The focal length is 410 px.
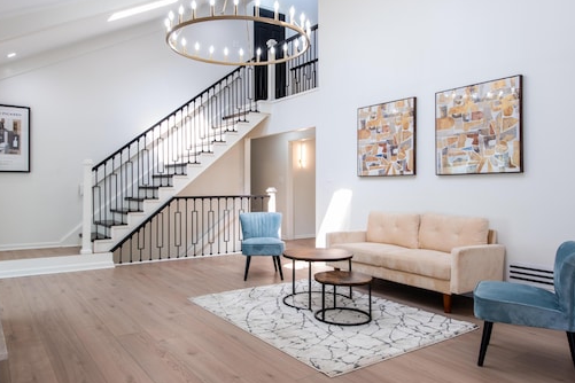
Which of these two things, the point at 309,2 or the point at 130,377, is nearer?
the point at 130,377

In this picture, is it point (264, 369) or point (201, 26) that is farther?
point (201, 26)

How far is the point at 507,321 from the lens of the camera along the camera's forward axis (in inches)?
113

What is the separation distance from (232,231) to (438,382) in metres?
6.77

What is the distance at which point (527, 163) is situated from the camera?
168 inches

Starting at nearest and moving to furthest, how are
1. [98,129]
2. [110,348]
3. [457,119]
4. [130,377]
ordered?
[130,377]
[110,348]
[457,119]
[98,129]

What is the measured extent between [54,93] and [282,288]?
5.29 m

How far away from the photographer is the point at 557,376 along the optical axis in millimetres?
2778

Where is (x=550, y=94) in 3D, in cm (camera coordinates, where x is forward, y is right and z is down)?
(408, 256, -95)

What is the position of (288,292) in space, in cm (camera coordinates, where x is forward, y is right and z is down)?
(478, 1, 116)

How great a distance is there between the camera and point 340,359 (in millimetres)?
2981

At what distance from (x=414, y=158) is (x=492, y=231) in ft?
4.39

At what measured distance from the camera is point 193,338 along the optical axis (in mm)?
3364

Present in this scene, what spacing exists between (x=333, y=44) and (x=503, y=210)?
370cm

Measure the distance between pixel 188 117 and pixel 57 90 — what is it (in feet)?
7.86

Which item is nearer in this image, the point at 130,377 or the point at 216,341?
the point at 130,377

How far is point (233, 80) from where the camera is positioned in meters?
8.97

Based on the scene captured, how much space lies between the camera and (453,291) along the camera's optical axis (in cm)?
400

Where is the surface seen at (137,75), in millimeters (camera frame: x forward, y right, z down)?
(7857, -2894, -2241)

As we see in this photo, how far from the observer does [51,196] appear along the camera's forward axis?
23.0 ft

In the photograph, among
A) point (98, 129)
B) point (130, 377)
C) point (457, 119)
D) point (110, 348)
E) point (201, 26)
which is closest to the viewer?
point (130, 377)

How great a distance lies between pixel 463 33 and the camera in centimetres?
483

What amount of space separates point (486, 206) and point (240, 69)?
6005mm
